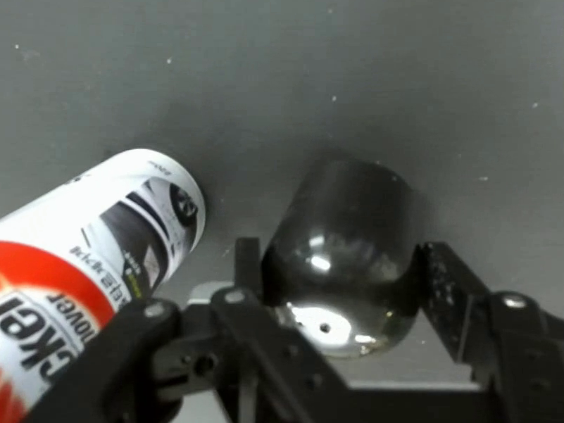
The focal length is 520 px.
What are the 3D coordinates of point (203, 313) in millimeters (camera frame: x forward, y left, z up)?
(123, 19, -25)

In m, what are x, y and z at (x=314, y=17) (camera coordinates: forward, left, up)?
(0.185, -0.011, 0.069)

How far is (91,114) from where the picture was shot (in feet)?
0.711

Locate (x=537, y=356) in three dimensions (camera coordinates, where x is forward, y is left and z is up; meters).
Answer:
(0.099, -0.047, -0.027)

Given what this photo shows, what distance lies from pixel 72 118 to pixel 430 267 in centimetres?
15.9

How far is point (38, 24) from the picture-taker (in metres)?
0.206

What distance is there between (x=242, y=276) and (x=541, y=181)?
12.0 centimetres

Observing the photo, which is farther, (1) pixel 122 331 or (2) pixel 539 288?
(2) pixel 539 288

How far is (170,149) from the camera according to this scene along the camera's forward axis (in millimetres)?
215

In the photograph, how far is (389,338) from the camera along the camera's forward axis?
15.9 cm

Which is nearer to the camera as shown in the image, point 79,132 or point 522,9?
point 522,9

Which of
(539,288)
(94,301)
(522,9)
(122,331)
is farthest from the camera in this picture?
(539,288)

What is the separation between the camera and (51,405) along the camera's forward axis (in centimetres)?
8.4

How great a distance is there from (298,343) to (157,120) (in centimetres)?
14.1

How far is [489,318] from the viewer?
0.121 m

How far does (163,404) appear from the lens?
11.4cm

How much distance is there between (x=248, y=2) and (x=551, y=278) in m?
0.155

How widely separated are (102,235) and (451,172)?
127 millimetres

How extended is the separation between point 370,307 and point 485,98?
0.286 ft

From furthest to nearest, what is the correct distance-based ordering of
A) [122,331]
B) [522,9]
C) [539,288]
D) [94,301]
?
[539,288] > [522,9] > [94,301] > [122,331]

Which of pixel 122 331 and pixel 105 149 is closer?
pixel 122 331

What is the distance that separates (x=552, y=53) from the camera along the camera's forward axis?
0.576 feet

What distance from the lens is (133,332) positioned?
4.13 inches
